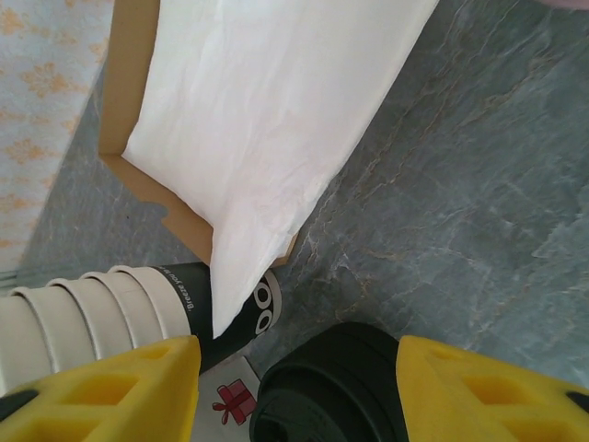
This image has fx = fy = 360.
Pixel (114,180) is at a depth of forty-five centimetres.
The depth of pixel (378,424) is seventeen centimetres.
The Euclidean distance from pixel (114,180) to pixel (426,294) measures thirty-nine centimetres.
The offset in depth of pixel (143,130) relative to pixel (275,184) is seventeen centimetres.
Between pixel (228,28) and pixel (426,294), the more distant from the lens is pixel (228,28).
The distance from the camera to pixel (88,209) is fifty centimetres.
